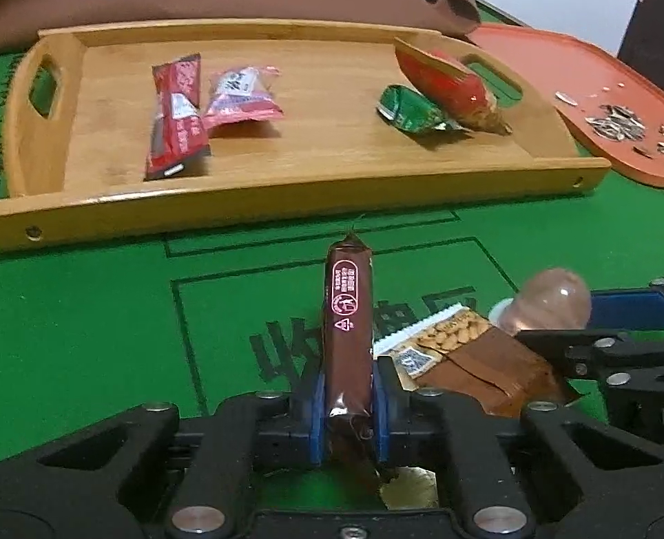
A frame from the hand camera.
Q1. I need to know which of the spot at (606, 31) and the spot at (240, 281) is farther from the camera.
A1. the spot at (606, 31)

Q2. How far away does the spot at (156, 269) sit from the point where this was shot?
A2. 22 centimeters

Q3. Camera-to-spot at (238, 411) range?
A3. 10 centimeters

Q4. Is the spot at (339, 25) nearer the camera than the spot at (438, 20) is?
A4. yes

